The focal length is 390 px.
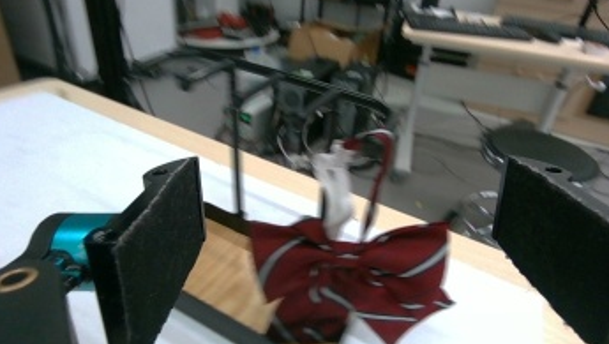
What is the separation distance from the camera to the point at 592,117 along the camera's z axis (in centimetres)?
213.1

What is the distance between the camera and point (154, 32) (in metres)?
2.27

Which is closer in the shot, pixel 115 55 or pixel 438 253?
pixel 438 253

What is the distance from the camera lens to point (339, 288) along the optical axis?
0.873 feet

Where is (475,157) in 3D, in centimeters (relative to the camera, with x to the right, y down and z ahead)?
(87.8, -7.3, 195.2)

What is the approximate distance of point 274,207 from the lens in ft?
1.46

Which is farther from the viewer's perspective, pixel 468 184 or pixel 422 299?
pixel 468 184

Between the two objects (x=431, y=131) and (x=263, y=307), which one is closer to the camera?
(x=263, y=307)

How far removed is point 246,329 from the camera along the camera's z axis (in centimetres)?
28.3

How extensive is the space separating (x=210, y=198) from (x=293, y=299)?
0.21 metres

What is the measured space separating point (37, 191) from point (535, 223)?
49.6cm

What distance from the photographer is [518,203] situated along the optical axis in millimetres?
92

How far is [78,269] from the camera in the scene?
0.07 metres

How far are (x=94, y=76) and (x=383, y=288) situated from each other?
191.2 cm

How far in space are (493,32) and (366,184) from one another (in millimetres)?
767

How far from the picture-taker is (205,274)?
34.7 centimetres

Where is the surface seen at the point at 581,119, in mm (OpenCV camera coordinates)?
(1584, -303, 2154)

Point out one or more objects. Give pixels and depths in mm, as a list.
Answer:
- small white clip (336,184): 247 mm
